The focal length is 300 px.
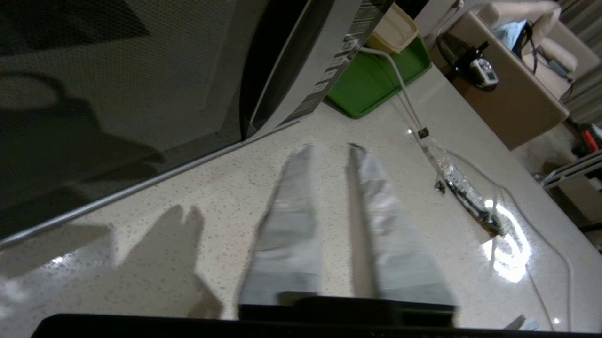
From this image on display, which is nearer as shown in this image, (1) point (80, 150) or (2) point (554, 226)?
(1) point (80, 150)

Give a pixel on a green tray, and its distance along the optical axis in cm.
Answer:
(371,80), 55.3 cm

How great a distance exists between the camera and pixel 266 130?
1.029 feet

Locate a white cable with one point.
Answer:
(400, 80)

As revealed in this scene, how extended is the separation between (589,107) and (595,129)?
22.48 inches

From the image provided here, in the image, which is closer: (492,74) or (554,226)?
(554,226)

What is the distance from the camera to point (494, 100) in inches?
67.31

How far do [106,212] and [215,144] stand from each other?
0.375 ft

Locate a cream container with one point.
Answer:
(392, 30)

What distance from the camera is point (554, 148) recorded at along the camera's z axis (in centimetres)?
265.1

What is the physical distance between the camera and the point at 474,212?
0.507 meters

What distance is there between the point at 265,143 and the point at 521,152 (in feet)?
8.610

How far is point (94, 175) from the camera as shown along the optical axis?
21.2 cm

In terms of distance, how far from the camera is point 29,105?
140 millimetres

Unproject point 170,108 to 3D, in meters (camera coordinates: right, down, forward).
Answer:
(-0.089, -0.043, 0.206)

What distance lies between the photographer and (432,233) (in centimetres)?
44.4

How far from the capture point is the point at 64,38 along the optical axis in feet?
0.415

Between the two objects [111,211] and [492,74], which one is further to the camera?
[492,74]

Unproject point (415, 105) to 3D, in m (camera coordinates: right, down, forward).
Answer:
(0.226, -0.130, 0.591)

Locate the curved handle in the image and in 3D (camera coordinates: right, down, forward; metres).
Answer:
(282, 80), at (-0.015, -0.075, 0.247)

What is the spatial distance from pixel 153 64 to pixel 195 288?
0.196 metres
